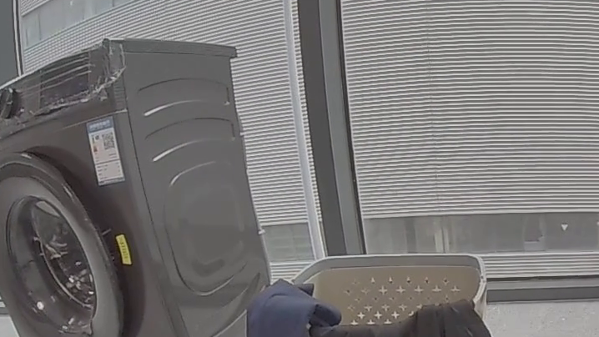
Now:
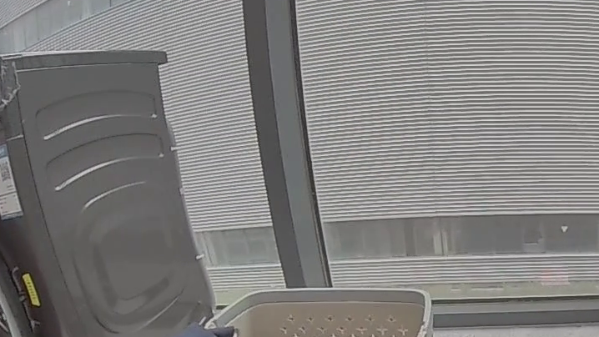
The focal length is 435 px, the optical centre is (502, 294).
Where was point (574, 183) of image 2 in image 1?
[589, 172]
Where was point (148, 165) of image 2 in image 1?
[222, 147]
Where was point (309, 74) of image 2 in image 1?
[352, 72]
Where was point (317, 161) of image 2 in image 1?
[357, 151]
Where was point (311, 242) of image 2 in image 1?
[351, 224]
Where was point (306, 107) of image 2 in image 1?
[349, 101]
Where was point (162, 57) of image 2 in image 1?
[231, 51]
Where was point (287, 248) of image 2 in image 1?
[332, 228]
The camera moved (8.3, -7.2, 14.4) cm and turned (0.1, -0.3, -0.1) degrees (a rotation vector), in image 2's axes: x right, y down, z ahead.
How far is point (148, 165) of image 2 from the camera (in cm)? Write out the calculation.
Match in image 1: (222, 147)
Lens distortion: too large to triangulate
Estimated depth ≈ 69.1 cm
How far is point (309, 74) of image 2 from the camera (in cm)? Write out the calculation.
Match in image 1: (352, 72)
Lens distortion: too large to triangulate
Estimated depth ≈ 107.8 cm
